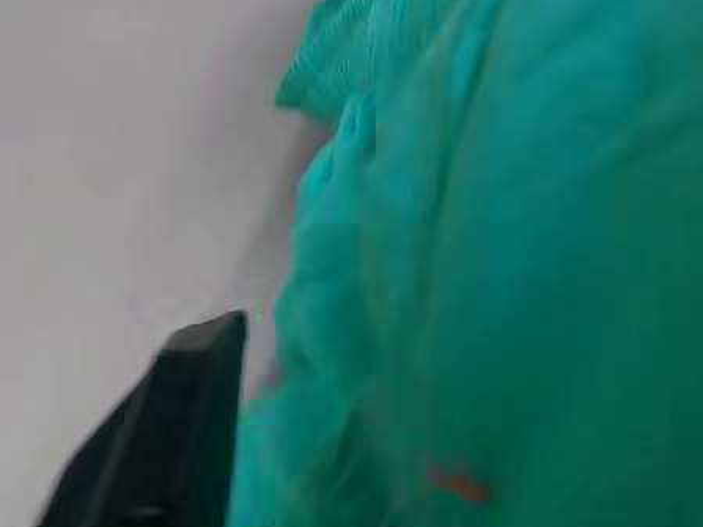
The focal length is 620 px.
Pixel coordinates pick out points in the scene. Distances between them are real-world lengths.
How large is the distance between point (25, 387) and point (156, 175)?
0.117m

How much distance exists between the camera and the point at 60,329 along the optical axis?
24.8cm

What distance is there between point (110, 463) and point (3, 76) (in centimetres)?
34.6

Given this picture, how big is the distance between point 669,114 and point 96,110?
1.002 ft

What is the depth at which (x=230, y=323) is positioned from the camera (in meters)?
0.094

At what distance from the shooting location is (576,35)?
0.279 ft

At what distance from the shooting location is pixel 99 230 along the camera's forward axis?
0.277 metres

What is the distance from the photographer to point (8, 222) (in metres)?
0.280

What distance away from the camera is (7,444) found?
0.219 metres

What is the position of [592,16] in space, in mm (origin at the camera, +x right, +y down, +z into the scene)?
(32, -33, 85)

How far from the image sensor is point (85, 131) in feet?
1.032

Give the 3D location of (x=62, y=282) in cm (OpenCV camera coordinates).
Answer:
(-12.6, 0.8, 26.1)

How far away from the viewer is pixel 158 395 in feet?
0.242

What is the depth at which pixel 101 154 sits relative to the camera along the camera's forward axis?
0.304 m

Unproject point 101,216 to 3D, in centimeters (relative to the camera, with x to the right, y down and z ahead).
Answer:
(-11.6, -2.2, 28.2)

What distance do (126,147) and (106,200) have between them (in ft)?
0.115
